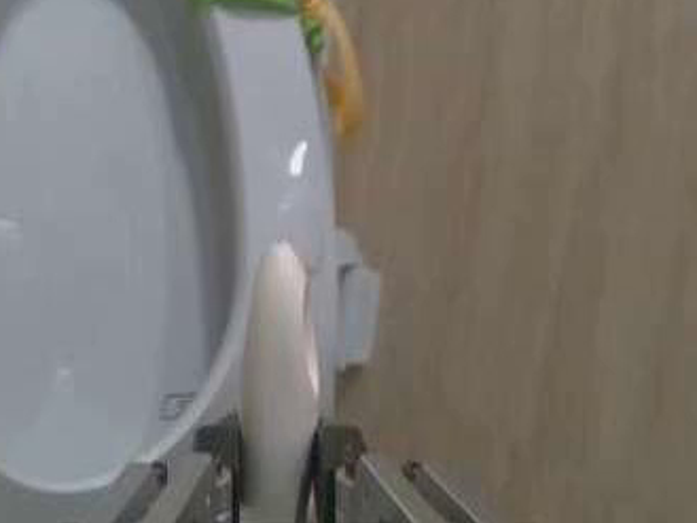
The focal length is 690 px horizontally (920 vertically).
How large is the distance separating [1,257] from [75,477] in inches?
4.58

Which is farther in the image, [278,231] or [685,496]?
[685,496]

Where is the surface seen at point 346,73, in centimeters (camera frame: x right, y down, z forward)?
(-0.4, -10.9, 53.5)

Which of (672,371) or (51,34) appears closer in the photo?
(51,34)

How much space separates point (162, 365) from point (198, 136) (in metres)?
0.124

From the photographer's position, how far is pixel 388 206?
0.896 meters

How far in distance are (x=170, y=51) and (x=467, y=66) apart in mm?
436

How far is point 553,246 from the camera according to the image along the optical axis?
28.90 inches

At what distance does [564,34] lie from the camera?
0.739 meters

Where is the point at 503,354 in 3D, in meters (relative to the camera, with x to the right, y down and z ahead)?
(0.160, 0.074, 0.768)

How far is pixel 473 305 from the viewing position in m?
0.798

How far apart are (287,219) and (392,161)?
0.444 metres

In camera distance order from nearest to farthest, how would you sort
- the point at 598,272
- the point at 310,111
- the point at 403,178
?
the point at 310,111 < the point at 598,272 < the point at 403,178

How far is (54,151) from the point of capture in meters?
0.440

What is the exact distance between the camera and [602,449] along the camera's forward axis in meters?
0.688

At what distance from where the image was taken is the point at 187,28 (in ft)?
1.529

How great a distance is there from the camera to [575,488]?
70.3 cm

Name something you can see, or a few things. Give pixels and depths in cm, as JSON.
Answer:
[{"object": "toilet brush", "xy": [284, 377], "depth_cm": 17.4}]
